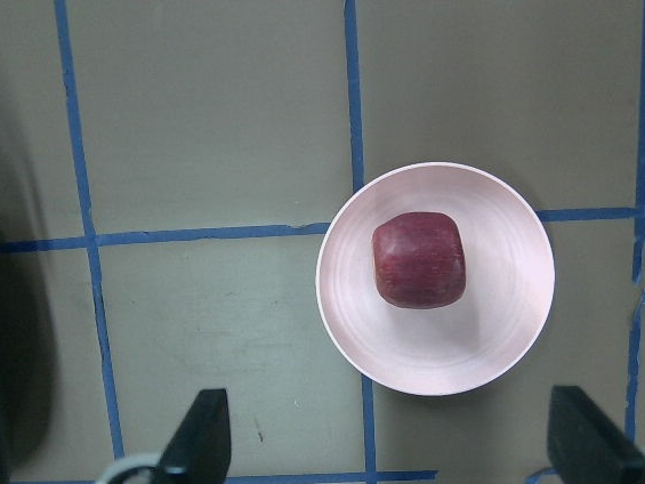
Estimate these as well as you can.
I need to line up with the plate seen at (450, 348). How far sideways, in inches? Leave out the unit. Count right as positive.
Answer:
+2.8
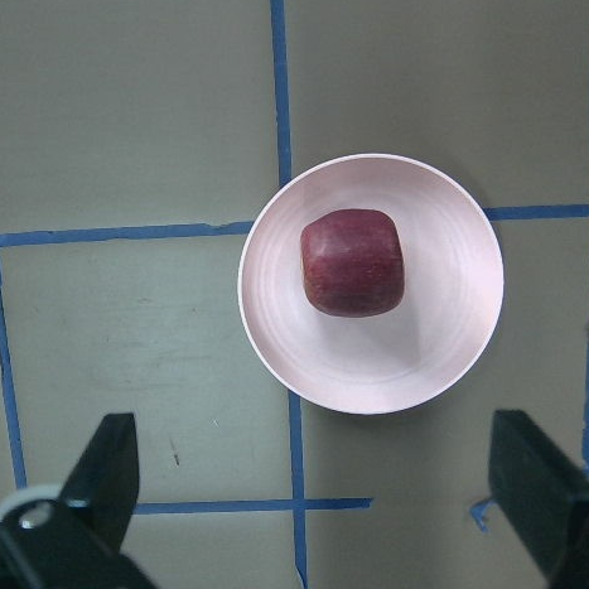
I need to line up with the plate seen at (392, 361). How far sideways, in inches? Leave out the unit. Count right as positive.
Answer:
+3.1
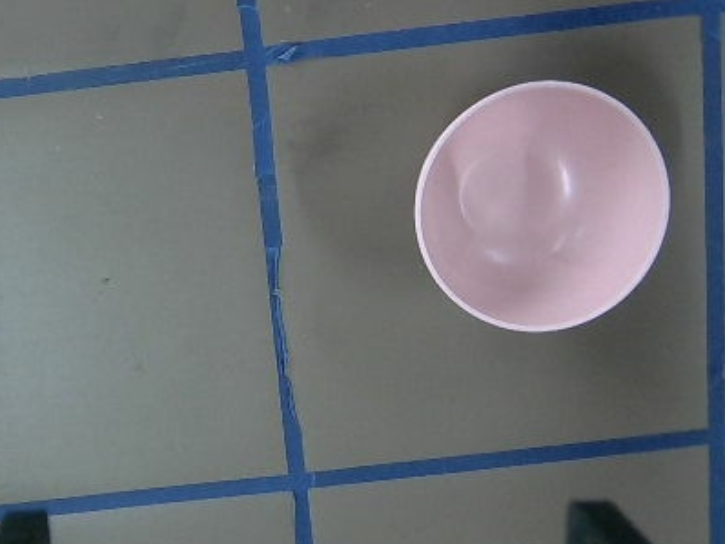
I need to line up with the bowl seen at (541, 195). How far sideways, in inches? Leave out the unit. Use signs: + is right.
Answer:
+5.7
